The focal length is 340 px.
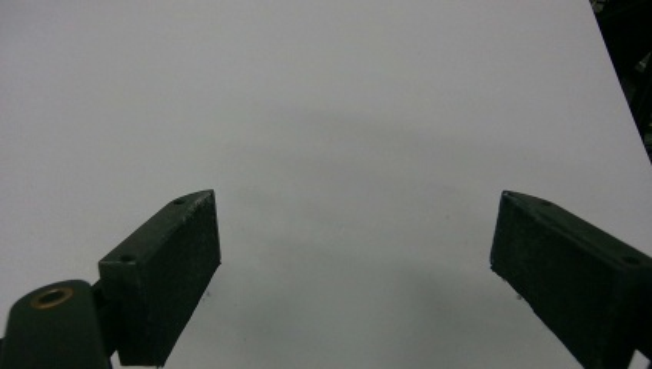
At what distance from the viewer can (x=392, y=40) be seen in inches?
7.68

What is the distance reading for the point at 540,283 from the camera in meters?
0.079

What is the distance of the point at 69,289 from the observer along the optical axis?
0.057m

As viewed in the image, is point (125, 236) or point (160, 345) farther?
point (125, 236)

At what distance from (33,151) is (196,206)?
113 mm

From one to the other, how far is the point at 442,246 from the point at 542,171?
64 millimetres

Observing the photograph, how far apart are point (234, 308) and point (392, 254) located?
0.059 metres

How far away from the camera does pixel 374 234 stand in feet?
0.420

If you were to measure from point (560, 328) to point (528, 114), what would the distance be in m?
0.126

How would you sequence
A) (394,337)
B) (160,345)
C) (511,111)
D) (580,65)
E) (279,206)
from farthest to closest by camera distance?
(580,65) → (511,111) → (279,206) → (394,337) → (160,345)

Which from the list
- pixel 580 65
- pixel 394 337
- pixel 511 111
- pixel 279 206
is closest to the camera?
pixel 394 337

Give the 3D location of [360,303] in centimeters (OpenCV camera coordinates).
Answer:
(1.2, 4.1, 11.4)

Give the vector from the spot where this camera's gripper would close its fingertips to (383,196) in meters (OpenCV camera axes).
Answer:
(0.015, -0.002, 0.025)

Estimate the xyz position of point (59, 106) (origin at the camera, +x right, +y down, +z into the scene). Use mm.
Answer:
(-124, -36, 154)

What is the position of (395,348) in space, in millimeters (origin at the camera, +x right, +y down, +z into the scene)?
(23, 53, 107)

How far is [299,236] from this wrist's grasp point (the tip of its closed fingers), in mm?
26

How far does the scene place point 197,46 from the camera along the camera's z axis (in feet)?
0.597

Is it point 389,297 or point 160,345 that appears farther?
point 389,297

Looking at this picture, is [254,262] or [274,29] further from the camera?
[274,29]

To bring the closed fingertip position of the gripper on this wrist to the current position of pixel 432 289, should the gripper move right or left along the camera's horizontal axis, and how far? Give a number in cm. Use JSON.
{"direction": "right", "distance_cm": 2.9}

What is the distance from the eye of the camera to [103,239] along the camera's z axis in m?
0.121

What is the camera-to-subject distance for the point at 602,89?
0.182 m

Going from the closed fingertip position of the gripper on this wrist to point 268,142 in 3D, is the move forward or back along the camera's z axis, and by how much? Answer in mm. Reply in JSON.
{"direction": "forward", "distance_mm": 37}

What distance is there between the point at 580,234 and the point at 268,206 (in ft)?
0.322

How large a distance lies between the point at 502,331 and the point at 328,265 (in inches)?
2.45

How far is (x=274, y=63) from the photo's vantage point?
178mm

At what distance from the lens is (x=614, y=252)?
6.3 cm
